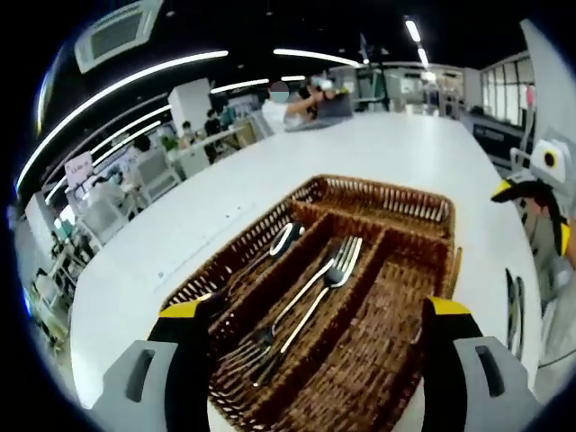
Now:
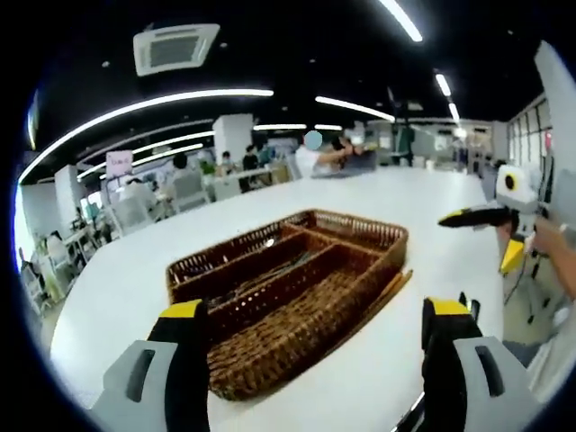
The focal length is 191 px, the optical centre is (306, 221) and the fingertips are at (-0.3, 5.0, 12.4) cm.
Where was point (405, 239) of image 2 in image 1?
[453, 213]
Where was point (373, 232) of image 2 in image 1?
[408, 202]
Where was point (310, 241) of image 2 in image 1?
[341, 224]
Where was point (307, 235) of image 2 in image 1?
[335, 217]
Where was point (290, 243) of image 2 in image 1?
[317, 234]
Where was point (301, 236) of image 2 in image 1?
[328, 219]
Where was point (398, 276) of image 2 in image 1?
[454, 260]
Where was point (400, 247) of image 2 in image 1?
[452, 225]
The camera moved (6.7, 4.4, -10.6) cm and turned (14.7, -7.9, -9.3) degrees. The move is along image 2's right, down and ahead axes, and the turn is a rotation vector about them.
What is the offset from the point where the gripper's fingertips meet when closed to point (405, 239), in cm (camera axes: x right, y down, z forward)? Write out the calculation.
Match in image 1: (453, 213)
Lens distortion: too large to triangulate
Depth ≈ 27.6 cm
Right of the camera ≈ 15.9 cm
Down from the camera ≈ 2.9 cm
Offset = (right, down, depth) - fingertips = (15.9, 2.9, 27.6) - (-0.3, 5.0, 12.4) = (16.2, -2.1, 15.2) cm
Between the fingers? no
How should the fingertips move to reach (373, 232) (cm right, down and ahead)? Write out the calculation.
Match in image 1: (408, 202)
Lens distortion: too large to triangulate
Depth ≈ 35.1 cm
Right of the camera ≈ 12.9 cm
Down from the camera ≈ 2.0 cm
Offset = (right, down, depth) - fingertips = (12.9, 2.0, 35.1) - (-0.3, 5.0, 12.4) = (13.2, -3.0, 22.7) cm
Between the fingers? no
